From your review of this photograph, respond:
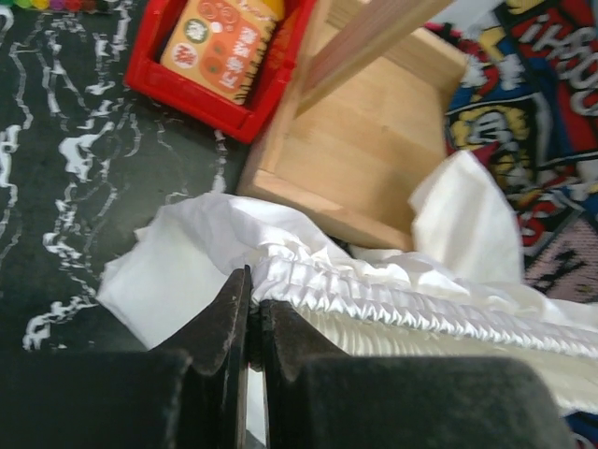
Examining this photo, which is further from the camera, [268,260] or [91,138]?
[91,138]

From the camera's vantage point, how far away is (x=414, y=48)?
1.495 ft

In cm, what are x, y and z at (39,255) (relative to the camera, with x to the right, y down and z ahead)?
(-21.0, 2.5, 30.7)

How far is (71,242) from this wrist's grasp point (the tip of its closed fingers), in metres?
0.242

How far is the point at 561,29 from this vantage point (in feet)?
1.498

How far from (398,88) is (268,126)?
0.198 meters

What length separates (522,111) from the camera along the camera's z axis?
0.492 meters

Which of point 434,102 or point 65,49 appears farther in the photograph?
point 434,102

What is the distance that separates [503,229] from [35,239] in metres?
0.424

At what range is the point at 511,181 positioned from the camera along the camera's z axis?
48.6cm

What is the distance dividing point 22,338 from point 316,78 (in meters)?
0.320

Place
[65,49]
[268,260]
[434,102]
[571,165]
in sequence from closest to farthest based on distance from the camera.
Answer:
[268,260] < [65,49] < [571,165] < [434,102]

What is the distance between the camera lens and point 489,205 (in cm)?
40.6

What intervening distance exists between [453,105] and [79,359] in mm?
524

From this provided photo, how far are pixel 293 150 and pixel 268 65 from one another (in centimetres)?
8.5

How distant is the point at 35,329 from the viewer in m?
0.300

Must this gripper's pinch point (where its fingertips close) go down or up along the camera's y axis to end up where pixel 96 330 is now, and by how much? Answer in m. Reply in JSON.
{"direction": "down", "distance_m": 0.069}

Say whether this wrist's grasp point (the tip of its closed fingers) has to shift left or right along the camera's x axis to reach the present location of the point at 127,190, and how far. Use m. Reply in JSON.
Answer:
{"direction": "left", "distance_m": 0.134}

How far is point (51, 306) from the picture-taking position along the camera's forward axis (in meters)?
0.307

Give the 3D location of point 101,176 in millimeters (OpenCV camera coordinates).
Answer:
(-171, -42, 334)

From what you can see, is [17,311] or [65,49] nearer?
[17,311]

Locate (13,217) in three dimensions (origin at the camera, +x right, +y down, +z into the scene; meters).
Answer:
(-0.229, -0.006, 0.301)

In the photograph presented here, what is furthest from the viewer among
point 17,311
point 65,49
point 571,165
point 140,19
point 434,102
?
point 434,102

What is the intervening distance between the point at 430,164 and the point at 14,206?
1.406 ft

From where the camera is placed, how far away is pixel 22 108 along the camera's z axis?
0.312m

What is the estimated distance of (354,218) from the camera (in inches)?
14.96

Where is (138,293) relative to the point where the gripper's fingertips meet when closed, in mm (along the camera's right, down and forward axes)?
(-115, 37, 173)
